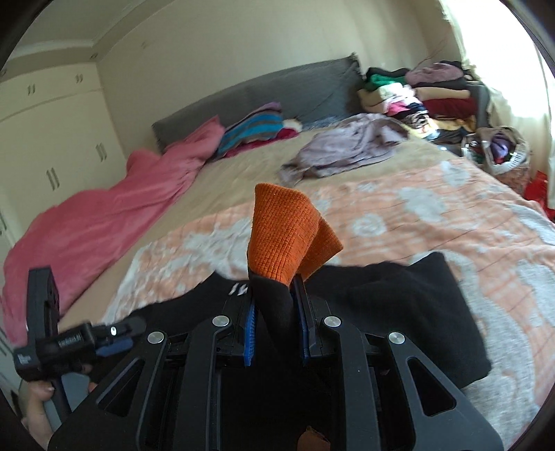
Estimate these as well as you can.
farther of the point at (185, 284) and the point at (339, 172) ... the point at (339, 172)
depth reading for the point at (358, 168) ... 60.4 cm
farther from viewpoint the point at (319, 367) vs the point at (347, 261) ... the point at (347, 261)
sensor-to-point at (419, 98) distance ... 104.5 cm
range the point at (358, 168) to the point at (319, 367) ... 63.5 cm
